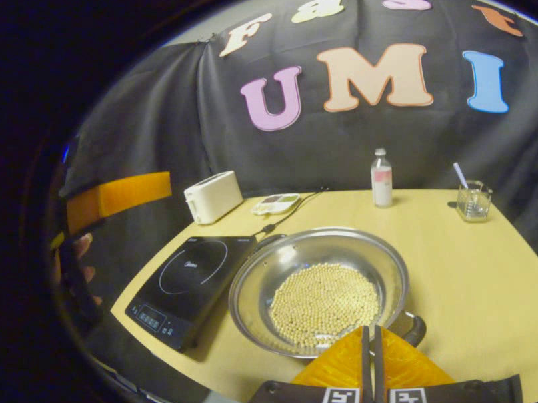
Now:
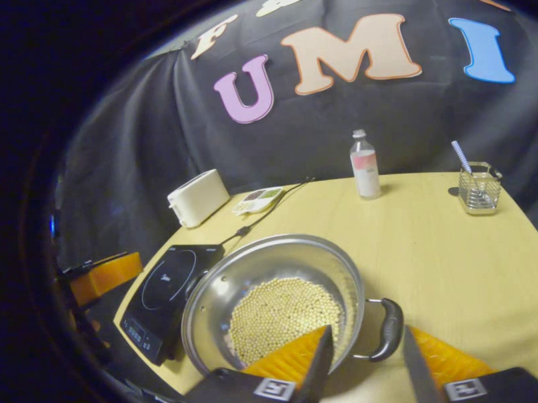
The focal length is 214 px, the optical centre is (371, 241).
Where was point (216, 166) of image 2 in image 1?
[231, 168]
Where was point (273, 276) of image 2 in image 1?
[317, 262]
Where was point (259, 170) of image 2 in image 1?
[272, 177]
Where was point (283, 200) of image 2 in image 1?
[302, 205]
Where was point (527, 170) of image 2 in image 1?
[513, 187]
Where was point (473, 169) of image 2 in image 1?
[469, 186]
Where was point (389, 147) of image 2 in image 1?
[399, 165]
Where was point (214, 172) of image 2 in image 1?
[232, 173]
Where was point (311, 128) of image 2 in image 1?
[332, 142]
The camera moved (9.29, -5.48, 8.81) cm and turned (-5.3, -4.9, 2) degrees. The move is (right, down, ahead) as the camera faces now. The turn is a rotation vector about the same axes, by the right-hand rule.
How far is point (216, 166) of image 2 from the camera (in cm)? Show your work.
Same point in image 1: (231, 168)
Lens distortion: too large to triangulate
Estimated depth: about 72.0 cm
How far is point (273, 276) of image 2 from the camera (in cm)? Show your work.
Same point in image 1: (317, 262)
Lens distortion: too large to triangulate
Estimated depth: about 34.0 cm
